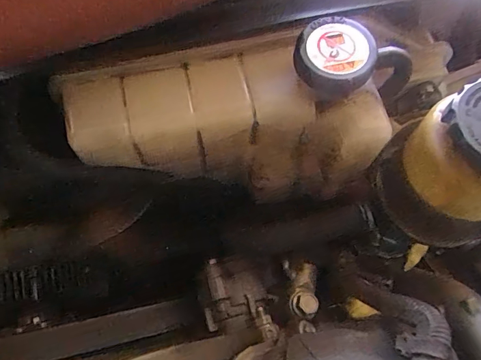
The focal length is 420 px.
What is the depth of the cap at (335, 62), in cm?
25.8
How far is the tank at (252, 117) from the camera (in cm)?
30.0
